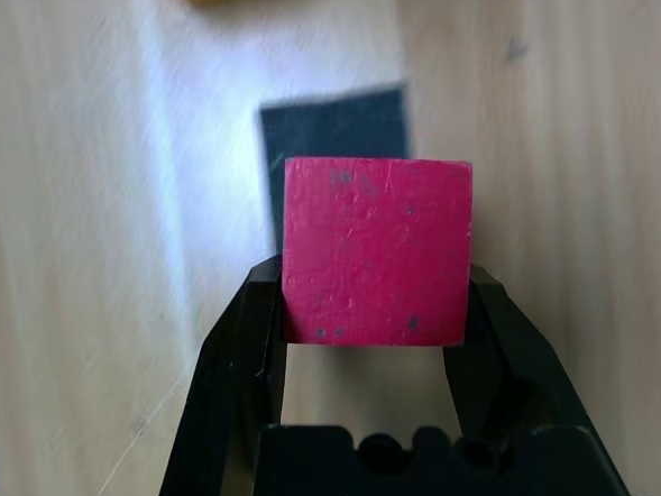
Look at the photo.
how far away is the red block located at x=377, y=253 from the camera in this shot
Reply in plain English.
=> In camera coordinates, the red block located at x=377, y=253 has a depth of 10.0 centimeters.
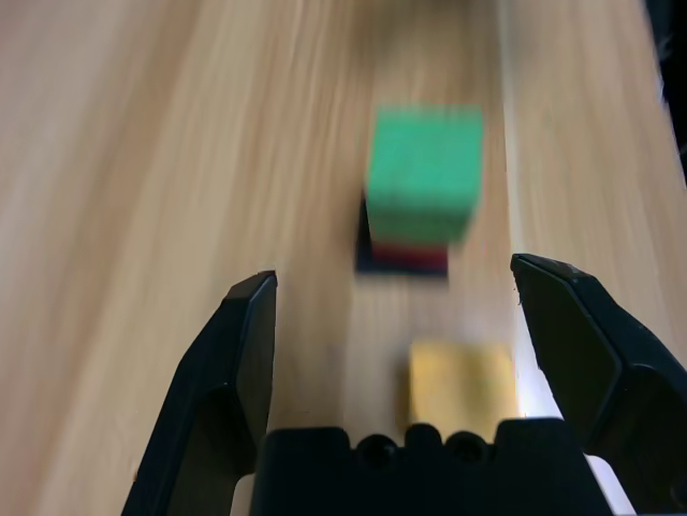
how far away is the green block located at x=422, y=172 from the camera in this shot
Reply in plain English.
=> In camera coordinates, the green block located at x=422, y=172 has a depth of 16.0 centimeters.
